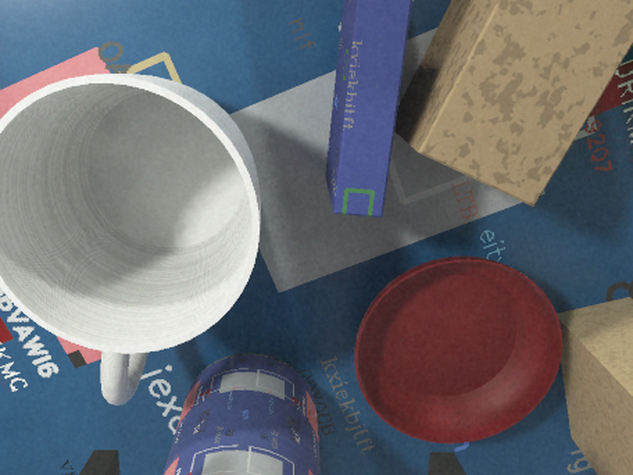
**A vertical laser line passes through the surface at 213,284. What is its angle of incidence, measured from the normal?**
~86°

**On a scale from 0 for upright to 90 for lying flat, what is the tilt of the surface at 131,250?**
~9°

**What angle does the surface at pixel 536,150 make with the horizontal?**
~0°

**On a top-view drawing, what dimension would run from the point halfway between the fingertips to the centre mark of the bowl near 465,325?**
~8.0 centimetres

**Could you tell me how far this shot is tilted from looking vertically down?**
~17°

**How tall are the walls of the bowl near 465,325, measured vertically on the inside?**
~1.8 centimetres

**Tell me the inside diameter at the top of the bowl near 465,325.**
~9.0 centimetres

